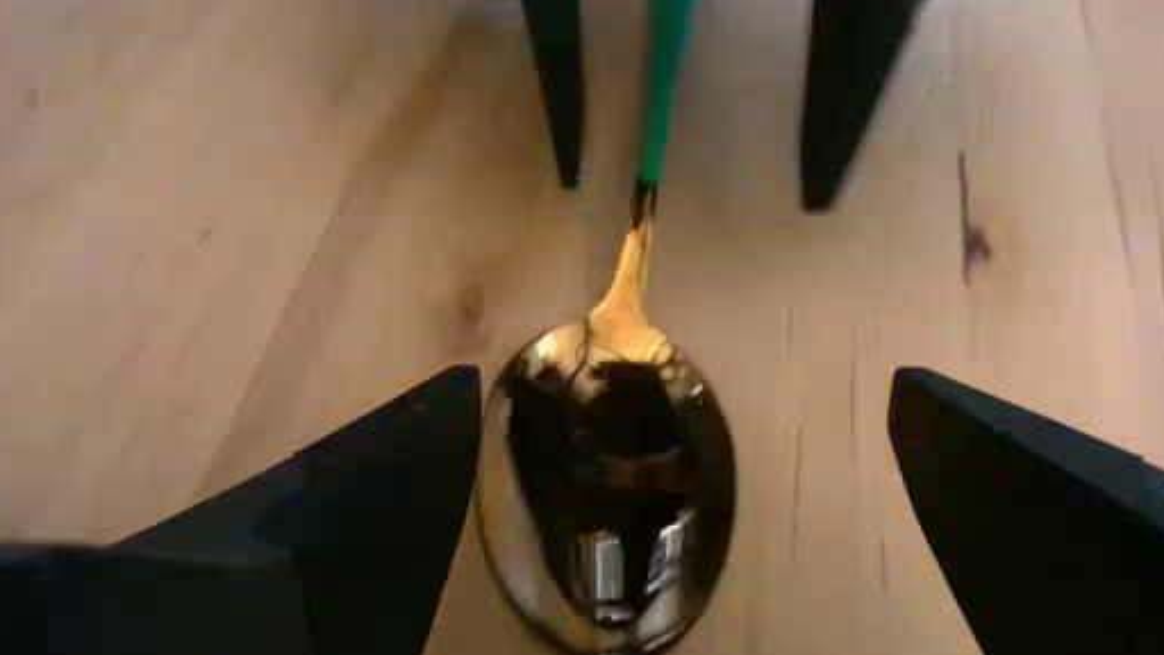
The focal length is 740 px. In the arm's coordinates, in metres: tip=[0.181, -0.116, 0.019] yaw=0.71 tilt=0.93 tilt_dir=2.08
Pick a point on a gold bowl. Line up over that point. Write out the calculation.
Gold bowl: pixel (605, 478)
Spot straight below the gripper: (627, 442)
Gap right in the image ~ -0.004 m
Gap up in the image ~ -0.006 m
Image right, in the arm's axes = (cos(yaw), sin(yaw)) = (cos(0.71), sin(0.71)) = (0.758, 0.652)
Image up, in the arm's axes = (-sin(yaw), cos(yaw)) = (-0.652, 0.758)
Move = gap right * image right + gap up * image up = -0.004 * (0.758, 0.652) + (-0.006) * (-0.652, 0.758) = (0.001, -0.007) m
Goal = tip + move = (0.181, -0.116) + (0.001, -0.007) = (0.182, -0.123) m
Distance to move = sqrt(0.001**2 + (-0.007)**2) = 0.007 m
Lined up already (within 0.02 m)? 0.007 < 0.02, so yes
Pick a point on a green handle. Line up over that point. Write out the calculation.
Green handle: pixel (667, 10)
Spot straight below the gripper: (627, 442)
Gap right in the image ~ 0.010 m
Gap up in the image ~ 0.106 m
Image right, in the arm's axes = (cos(yaw), sin(yaw)) = (cos(0.71), sin(0.71)) = (0.758, 0.652)
Image up, in the arm's axes = (-sin(yaw), cos(yaw)) = (-0.652, 0.758)
Move = gap right * image right + gap up * image up = 0.010 * (0.758, 0.652) + 0.106 * (-0.652, 0.758) = (-0.062, 0.087) m
Goal = tip + move = (0.181, -0.116) + (-0.062, 0.087) = (0.119, -0.029) m
Distance to move = sqrt((-0.062)**2 + 0.087**2) = 0.107 m
Lined up already (within 0.02 m)? 0.107 >= 0.02, so no
